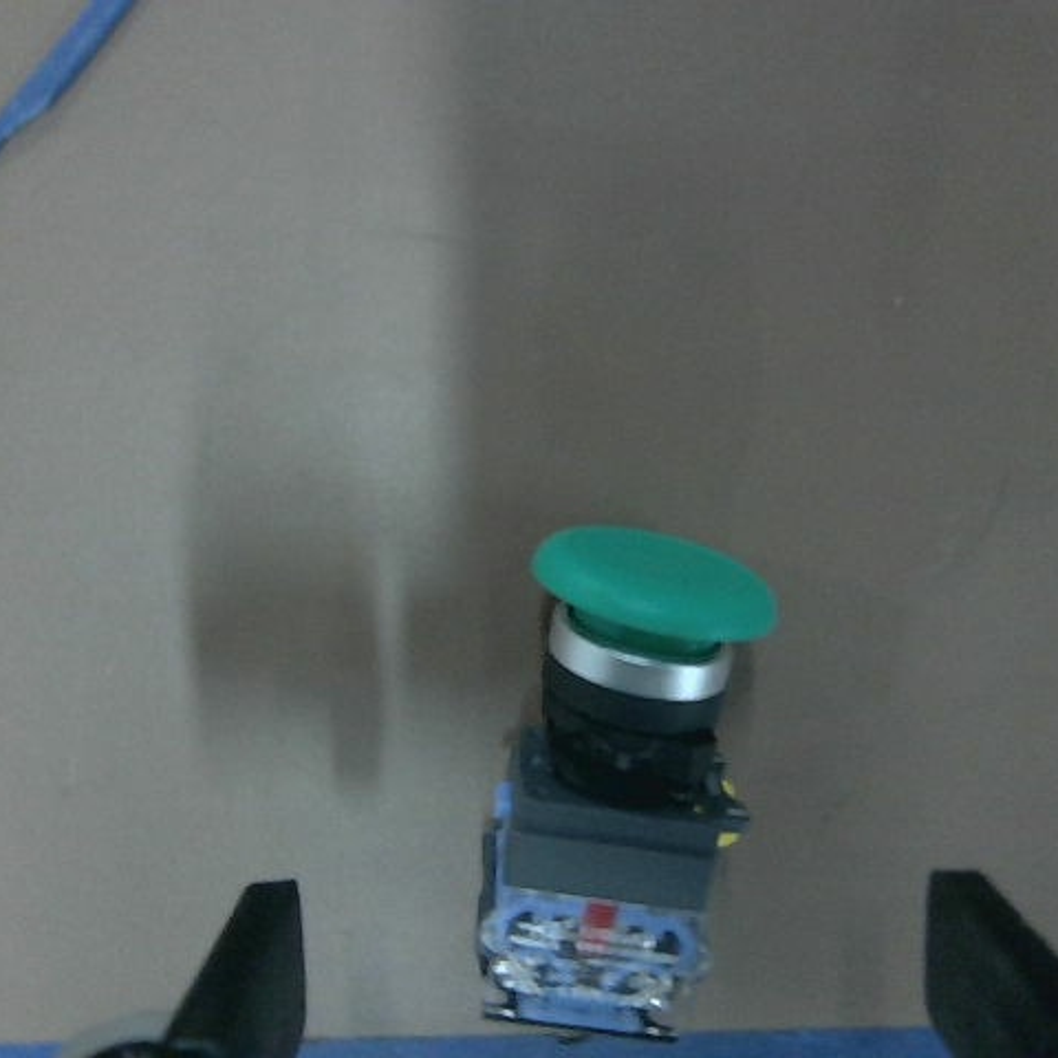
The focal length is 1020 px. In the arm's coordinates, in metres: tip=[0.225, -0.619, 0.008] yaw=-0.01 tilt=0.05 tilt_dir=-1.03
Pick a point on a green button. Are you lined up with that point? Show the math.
Green button: pixel (635, 761)
Spot straight below the gripper: (604, 891)
Offset right in the picture: about 0.006 m
Offset up in the picture: about 0.020 m
Picture right, in the arm's axes = (cos(yaw), sin(yaw)) = (cos(-0.01), sin(-0.01)) = (1.000, -0.010)
Picture up, in the arm's axes = (-sin(yaw), cos(yaw)) = (0.010, 1.000)
Move = offset right * picture right + offset up * picture up = 0.006 * (1.000, -0.010) + 0.020 * (0.010, 1.000) = (0.006, 0.020) m
Target = tip + move = (0.225, -0.619) + (0.006, 0.020) = (0.231, -0.599) m
Distance to move = sqrt(0.006^2 + 0.020^2) = 0.021 m
Lined up (within 0.02 m)? 0.021 >= 0.02, so no
